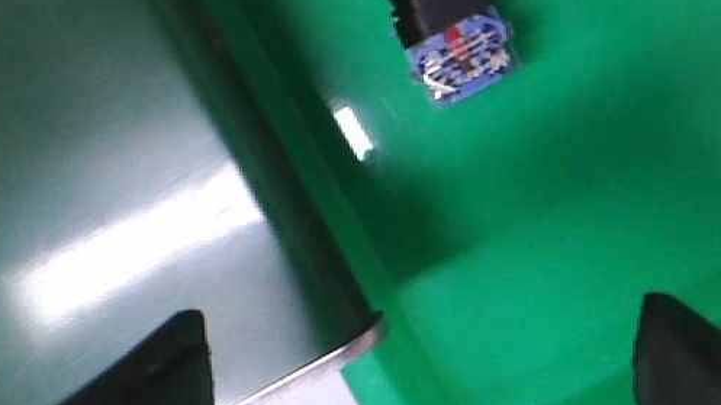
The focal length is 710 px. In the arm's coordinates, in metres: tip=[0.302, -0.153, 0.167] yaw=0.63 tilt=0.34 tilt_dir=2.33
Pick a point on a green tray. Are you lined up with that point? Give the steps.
Green tray: pixel (684, 138)
Going straight down, the gripper lands at: (448, 240)
Error right in the image ≈ 0.086 m
Error up in the image ≈ 0.035 m
Image right, in the arm's axes = (cos(yaw), sin(yaw)) = (cos(0.63), sin(0.63)) = (0.808, 0.589)
Image up, in the arm's axes = (-sin(yaw), cos(yaw)) = (-0.589, 0.808)
Move = error right · image right + error up · image up = 0.086 · (0.808, 0.589) + 0.035 · (-0.589, 0.808) = (0.049, 0.079) m
New position = tip + move = (0.302, -0.153) + (0.049, 0.079) = (0.351, -0.074) m
Length of the move = √(0.049² + 0.079²) = 0.093 m
Lined up (within 0.02 m)? 0.093 ≥ 0.02, so no
